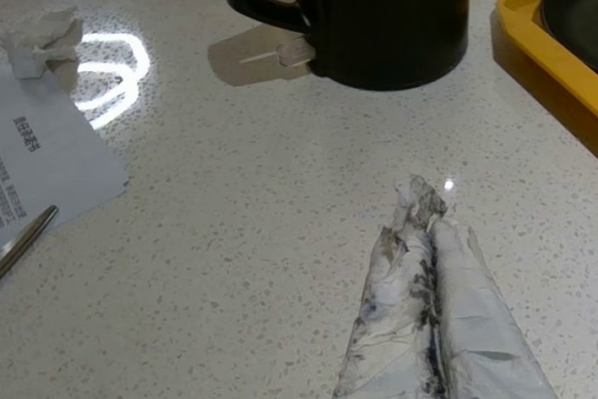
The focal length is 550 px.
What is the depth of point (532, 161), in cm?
39.2
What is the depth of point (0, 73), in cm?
50.7
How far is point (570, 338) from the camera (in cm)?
30.7
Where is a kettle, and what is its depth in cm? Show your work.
Pixel: (390, 18)
Opposite edges: (260, 22), (468, 22)
Apparent size = 468 − 260 = 208 px
Actual size ≈ 16.1 cm
Distance = focal length × actual size ÷ apparent size = 550 × 16.1 ÷ 208 = 42.6 cm
